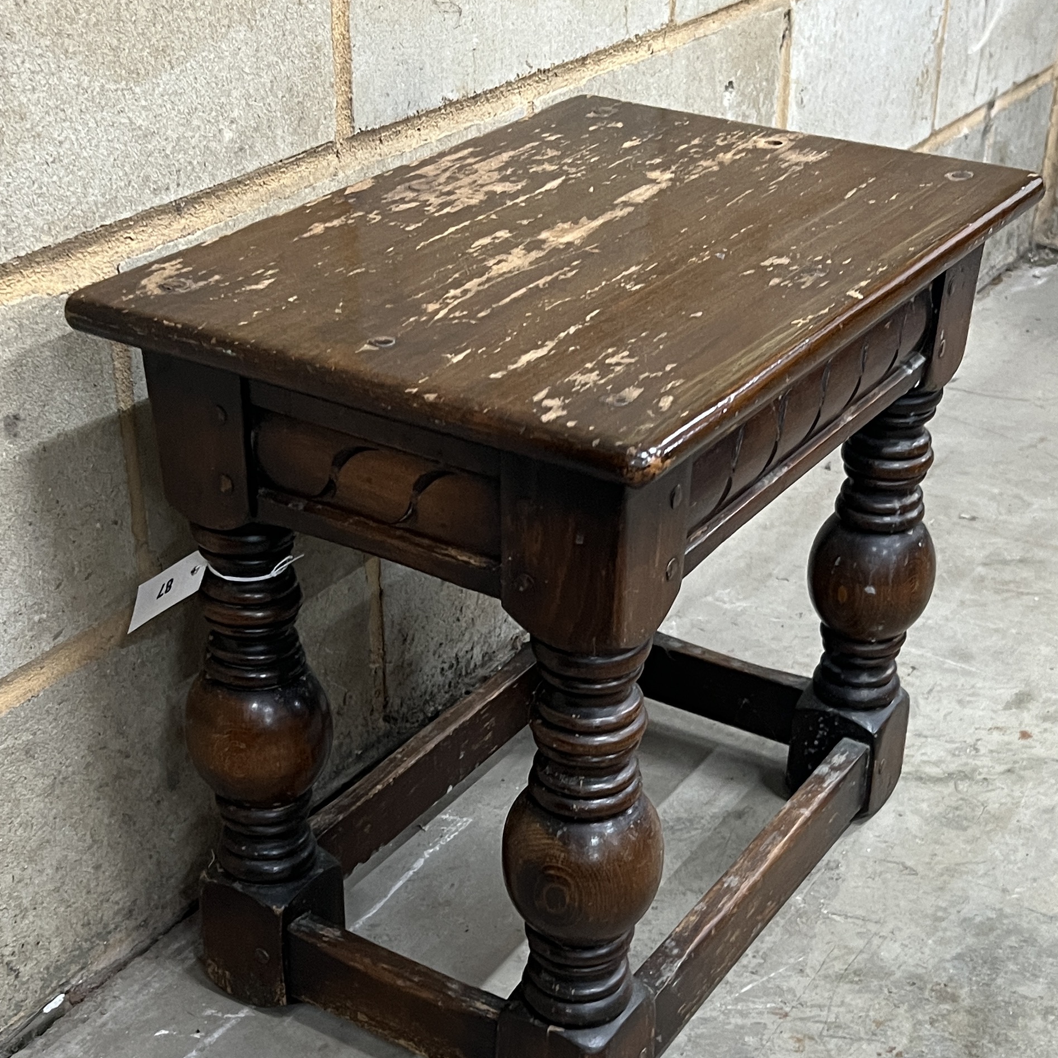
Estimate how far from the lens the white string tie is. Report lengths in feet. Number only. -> 4.6
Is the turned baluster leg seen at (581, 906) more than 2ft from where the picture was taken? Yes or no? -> Yes.
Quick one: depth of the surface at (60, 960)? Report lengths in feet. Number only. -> 5.0
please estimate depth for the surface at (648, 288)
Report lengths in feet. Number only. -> 4.4
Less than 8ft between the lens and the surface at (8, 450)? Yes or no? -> Yes.
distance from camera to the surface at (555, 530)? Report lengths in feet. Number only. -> 4.1
